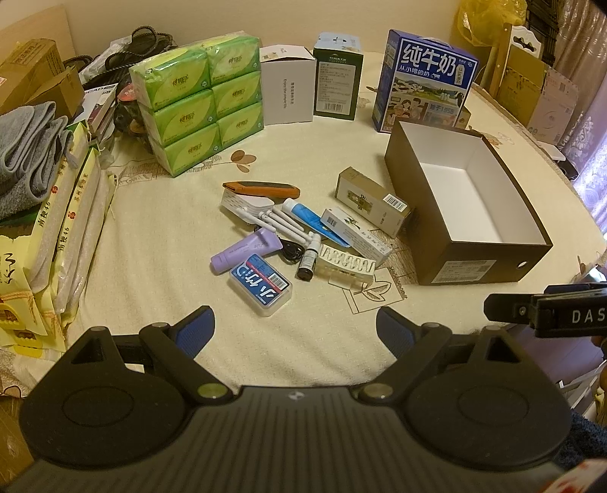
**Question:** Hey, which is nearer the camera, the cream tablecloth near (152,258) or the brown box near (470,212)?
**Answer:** cream tablecloth

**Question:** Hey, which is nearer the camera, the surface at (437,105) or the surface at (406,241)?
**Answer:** surface at (406,241)

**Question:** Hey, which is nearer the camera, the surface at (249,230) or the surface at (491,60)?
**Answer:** surface at (249,230)

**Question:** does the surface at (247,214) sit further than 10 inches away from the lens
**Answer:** yes

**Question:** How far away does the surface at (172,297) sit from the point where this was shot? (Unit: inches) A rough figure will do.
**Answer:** 16

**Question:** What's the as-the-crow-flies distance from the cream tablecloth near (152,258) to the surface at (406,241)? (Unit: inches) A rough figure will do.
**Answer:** 18

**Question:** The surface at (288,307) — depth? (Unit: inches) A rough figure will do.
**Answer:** 16

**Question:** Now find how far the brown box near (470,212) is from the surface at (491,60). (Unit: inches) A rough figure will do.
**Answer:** 49

